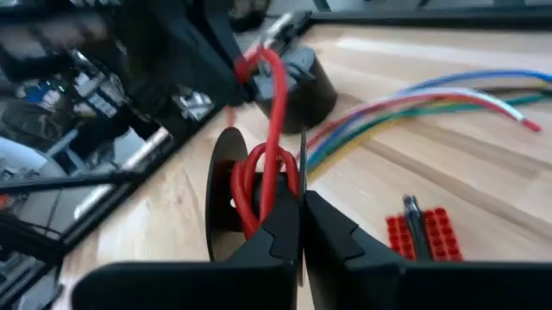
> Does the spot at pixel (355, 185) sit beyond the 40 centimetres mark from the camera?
No.
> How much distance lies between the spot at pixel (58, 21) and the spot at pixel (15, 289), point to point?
68.6 centimetres.
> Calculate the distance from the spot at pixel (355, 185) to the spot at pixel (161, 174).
41.9 centimetres.
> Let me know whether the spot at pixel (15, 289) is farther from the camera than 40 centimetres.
Yes.
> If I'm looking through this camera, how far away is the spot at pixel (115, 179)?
56.3 centimetres.
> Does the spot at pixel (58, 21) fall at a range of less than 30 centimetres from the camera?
Yes.
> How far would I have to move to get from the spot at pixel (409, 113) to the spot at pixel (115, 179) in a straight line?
54.6 centimetres.
